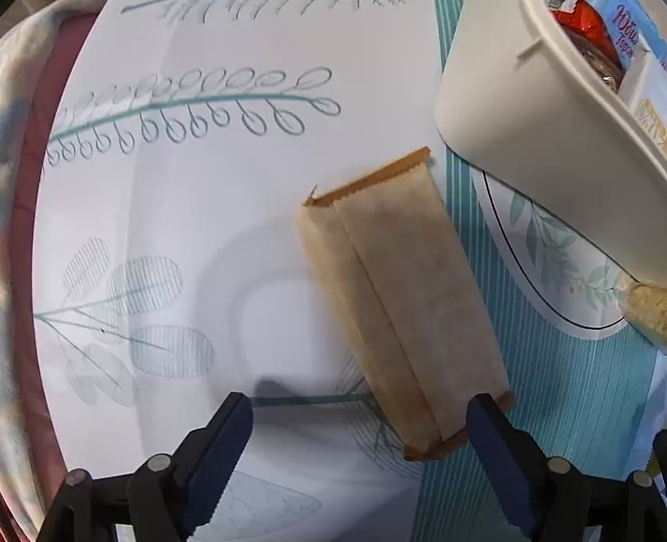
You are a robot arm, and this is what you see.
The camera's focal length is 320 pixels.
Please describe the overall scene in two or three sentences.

A brown paper packet lies on a white surface decorated with leaf and branch patterns and a teal striped band. A pale container holding several colourful packages stands at the upper right. Two dark gripper fingers extend into view from the bottom of the photo.

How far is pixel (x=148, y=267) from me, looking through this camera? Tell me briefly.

Pixel (x=148, y=267) sits about 118 millimeters away.

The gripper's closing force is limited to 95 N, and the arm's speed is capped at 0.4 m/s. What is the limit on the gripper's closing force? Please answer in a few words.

It is 95 N.

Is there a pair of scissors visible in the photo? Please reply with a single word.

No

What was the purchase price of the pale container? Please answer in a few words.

The photo cannot show that.

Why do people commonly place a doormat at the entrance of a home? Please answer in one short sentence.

A doormat allows people to wipe dirt and moisture from their shoes before entering.

